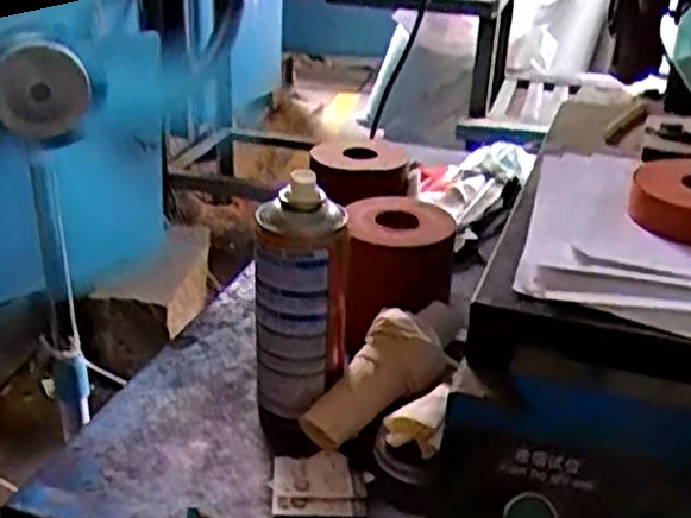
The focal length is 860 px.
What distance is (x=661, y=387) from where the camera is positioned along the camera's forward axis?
449 millimetres

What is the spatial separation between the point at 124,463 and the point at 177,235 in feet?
3.894

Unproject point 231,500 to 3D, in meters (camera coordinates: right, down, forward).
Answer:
(-0.074, 0.158, 0.562)

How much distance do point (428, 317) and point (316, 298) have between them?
0.132 m

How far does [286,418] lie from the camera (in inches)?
24.54

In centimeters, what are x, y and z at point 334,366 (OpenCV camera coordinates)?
(-0.8, 7.8, 62.6)

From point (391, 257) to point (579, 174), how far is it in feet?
0.501

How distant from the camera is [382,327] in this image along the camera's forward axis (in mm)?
629

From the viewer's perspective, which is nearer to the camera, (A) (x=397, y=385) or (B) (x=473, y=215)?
(A) (x=397, y=385)

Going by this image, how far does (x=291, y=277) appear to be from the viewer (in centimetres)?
58.7

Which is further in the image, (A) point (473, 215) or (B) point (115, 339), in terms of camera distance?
(B) point (115, 339)

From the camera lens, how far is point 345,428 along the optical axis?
0.605m

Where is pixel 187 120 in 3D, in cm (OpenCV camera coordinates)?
(-36.5, -32.0, 199.3)

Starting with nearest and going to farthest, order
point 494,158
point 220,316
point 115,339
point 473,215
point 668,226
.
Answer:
point 668,226, point 220,316, point 473,215, point 494,158, point 115,339

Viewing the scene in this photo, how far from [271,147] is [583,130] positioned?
1.872m

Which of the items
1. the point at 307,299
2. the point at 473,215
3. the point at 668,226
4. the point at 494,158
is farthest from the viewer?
the point at 494,158

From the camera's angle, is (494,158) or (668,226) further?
(494,158)

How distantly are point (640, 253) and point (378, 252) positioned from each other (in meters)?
0.193

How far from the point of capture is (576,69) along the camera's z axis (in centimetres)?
264.9

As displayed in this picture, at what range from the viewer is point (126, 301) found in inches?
65.99

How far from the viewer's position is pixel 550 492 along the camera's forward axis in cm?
45.1

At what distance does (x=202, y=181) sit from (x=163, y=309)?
0.739m

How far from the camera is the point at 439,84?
213.4cm
